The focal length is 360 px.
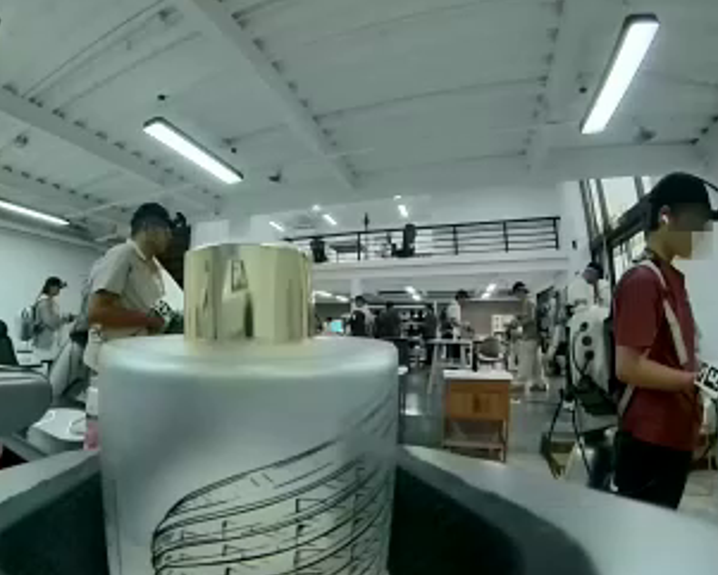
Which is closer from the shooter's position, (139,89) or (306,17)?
(306,17)

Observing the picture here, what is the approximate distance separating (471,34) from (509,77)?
577mm

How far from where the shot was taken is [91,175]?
3256 mm

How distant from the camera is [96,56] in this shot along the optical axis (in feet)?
5.365

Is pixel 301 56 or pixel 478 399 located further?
pixel 478 399

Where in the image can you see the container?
(249,504)

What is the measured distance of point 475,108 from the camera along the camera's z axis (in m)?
2.790

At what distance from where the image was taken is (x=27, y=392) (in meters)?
0.115

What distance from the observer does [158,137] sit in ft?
7.347

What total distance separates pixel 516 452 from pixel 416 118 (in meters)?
3.101

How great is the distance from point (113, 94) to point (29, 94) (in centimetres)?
70.7

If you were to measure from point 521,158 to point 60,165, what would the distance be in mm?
4977

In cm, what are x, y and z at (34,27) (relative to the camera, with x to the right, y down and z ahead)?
(-179.9, -156.8, 123.4)

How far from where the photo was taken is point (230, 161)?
3.421 metres

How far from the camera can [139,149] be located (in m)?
2.907

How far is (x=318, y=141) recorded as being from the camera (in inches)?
114.69

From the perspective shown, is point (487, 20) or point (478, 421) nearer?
point (487, 20)

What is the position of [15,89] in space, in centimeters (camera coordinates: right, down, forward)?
(-247.4, -151.8, 165.5)
